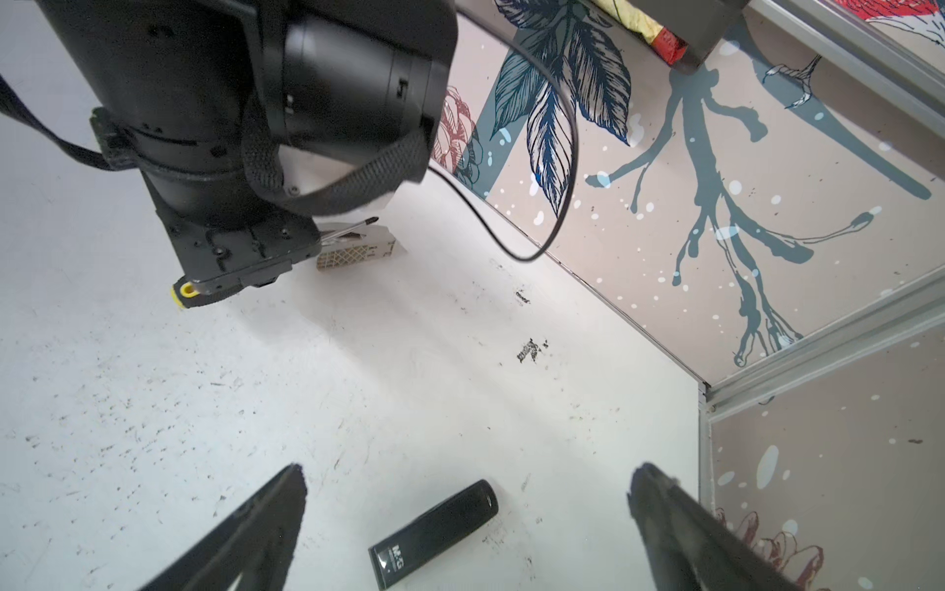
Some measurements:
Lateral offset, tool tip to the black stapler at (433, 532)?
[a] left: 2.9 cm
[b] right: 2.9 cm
a
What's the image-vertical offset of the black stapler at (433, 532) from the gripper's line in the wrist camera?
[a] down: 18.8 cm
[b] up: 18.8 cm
a
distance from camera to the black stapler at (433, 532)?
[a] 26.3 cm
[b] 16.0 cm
a
